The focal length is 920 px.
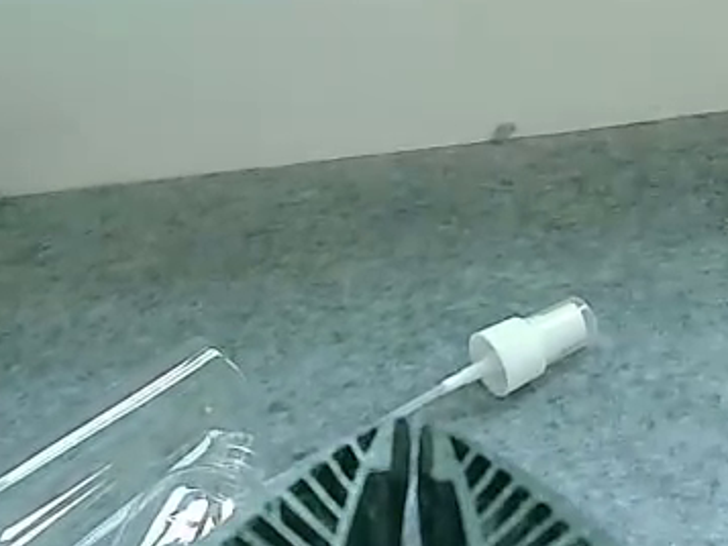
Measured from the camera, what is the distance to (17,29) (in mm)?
458

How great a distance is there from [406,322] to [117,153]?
0.21m

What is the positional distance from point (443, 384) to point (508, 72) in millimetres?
202

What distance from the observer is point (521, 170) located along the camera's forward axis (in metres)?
0.43

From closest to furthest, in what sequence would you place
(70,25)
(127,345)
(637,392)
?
1. (637,392)
2. (127,345)
3. (70,25)

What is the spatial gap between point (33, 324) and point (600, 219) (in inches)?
9.43

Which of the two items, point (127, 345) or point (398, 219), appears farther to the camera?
point (398, 219)

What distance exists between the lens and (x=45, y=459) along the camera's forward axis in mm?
327

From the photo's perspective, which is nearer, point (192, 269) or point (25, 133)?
point (192, 269)

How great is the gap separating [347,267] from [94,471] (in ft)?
0.42

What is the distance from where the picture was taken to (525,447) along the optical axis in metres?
0.28

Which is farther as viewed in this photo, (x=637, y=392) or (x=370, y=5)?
(x=370, y=5)

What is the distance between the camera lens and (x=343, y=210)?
42.8 cm

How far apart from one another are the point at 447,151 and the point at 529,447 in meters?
0.21

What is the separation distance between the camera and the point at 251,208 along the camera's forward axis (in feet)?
1.47

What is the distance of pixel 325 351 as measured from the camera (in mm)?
346

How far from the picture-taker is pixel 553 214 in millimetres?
392

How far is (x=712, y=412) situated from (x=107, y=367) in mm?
223

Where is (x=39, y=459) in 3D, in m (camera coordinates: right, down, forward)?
(-0.108, 0.063, 0.328)

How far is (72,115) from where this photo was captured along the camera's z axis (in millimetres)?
482

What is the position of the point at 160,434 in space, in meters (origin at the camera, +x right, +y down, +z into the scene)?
(-0.069, 0.055, 0.326)

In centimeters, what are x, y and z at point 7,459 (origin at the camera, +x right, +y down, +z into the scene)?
(-12.0, 6.3, 33.2)

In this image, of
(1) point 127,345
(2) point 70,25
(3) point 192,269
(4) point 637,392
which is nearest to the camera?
(4) point 637,392
